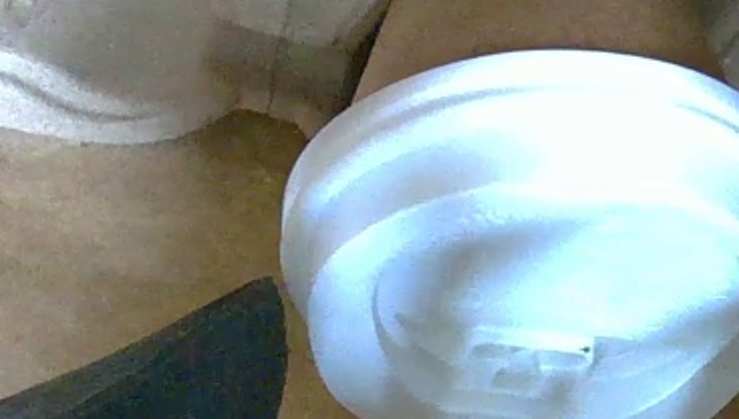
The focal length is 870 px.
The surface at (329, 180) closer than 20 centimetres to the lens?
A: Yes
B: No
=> A
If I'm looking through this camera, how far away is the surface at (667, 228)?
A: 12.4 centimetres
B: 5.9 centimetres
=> A
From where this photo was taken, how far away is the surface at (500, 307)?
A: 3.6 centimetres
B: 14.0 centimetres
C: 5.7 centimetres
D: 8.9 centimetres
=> B
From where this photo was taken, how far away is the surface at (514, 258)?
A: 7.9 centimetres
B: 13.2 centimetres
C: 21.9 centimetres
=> B
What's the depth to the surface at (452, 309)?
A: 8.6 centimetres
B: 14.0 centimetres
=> B
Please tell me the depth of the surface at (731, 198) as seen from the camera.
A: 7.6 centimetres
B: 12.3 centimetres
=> B
